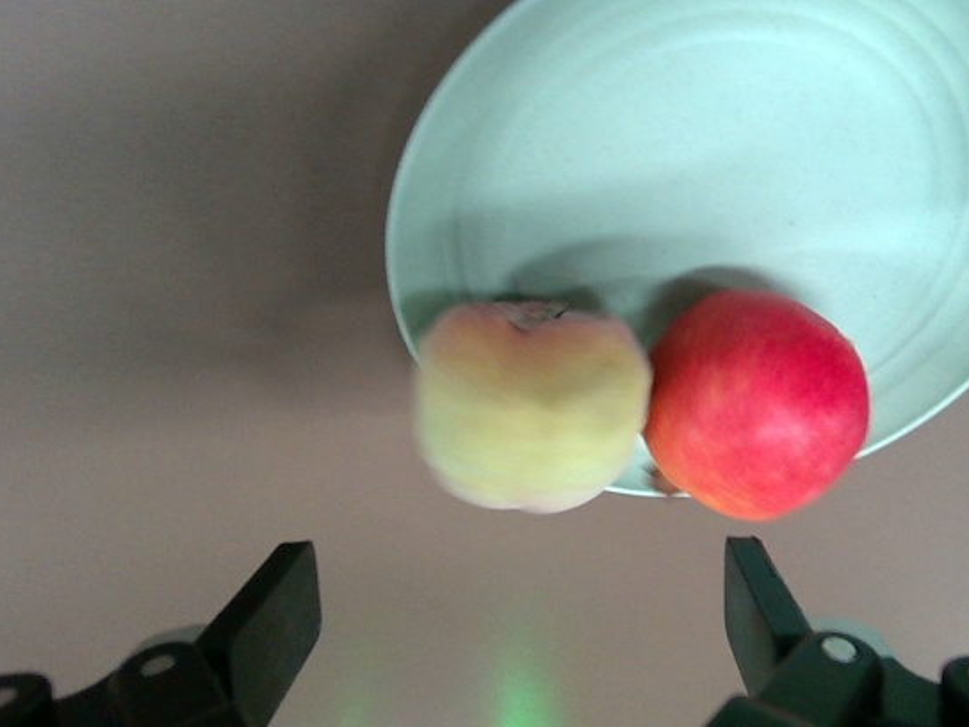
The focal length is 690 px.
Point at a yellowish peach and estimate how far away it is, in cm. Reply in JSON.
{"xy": [528, 408], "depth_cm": 21.4}
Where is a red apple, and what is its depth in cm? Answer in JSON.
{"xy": [757, 405], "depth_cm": 22.0}
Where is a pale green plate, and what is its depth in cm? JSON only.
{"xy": [757, 104], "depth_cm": 22.0}
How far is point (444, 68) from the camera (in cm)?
21.1
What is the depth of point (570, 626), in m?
0.410
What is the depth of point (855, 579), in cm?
39.3
